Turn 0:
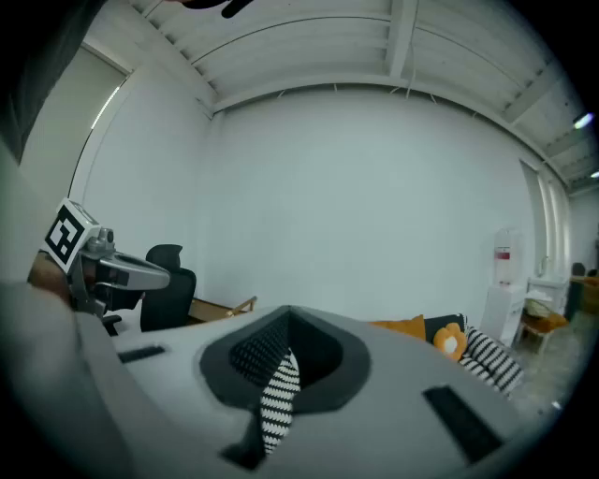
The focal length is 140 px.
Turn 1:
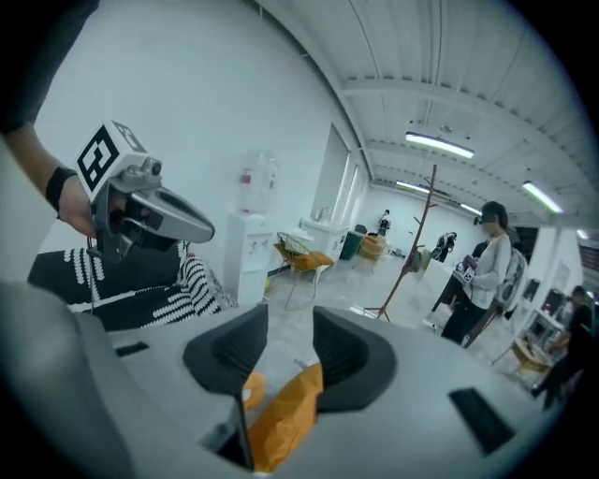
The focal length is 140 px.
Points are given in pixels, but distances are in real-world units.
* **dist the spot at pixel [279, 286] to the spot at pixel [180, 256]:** 115.7 centimetres
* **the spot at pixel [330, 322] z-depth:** 7.5 centimetres
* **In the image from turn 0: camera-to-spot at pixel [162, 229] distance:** 94.7 centimetres
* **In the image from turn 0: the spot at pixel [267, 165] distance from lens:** 114.9 centimetres
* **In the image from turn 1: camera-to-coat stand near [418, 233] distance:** 104.2 centimetres
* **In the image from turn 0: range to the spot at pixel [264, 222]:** 110.5 centimetres
